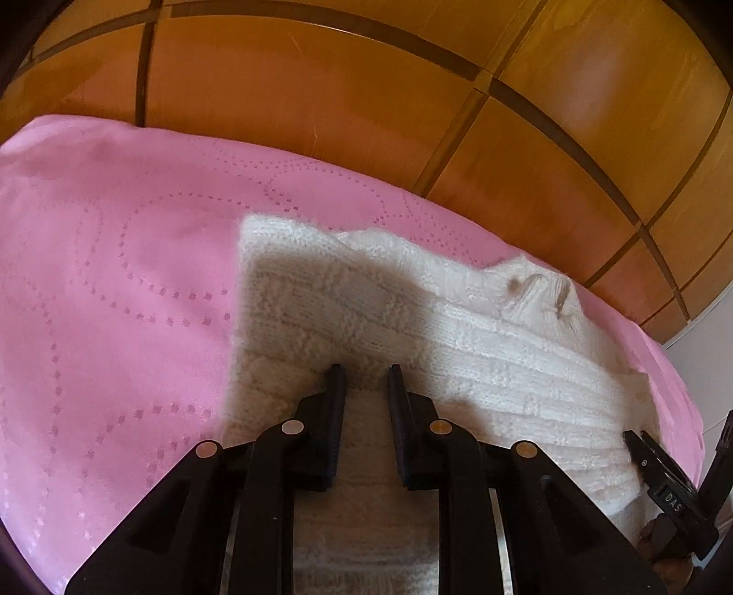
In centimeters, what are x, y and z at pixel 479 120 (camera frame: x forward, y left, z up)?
(24.5, -12.3, 20.2)

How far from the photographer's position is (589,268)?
39.5 cm

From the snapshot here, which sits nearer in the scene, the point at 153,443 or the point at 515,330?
the point at 153,443

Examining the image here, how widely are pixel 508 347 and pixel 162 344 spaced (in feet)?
0.649

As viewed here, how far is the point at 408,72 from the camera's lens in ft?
0.697

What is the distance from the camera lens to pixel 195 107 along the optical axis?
0.754ft

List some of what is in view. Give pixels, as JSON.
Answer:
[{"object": "white wall", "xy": [705, 365]}]

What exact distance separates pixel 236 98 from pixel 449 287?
30.3cm

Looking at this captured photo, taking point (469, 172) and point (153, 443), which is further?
point (469, 172)

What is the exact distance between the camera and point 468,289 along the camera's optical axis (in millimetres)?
196

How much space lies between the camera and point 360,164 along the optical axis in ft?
1.006

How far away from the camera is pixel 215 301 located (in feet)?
0.404

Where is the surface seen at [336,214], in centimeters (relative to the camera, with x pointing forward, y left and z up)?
(24.1, 2.8, 7.9)

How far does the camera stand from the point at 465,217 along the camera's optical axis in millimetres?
355

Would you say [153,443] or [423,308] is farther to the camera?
[423,308]

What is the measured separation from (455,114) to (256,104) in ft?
0.720

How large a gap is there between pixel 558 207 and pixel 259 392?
1.366 feet

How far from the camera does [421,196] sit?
33.5cm
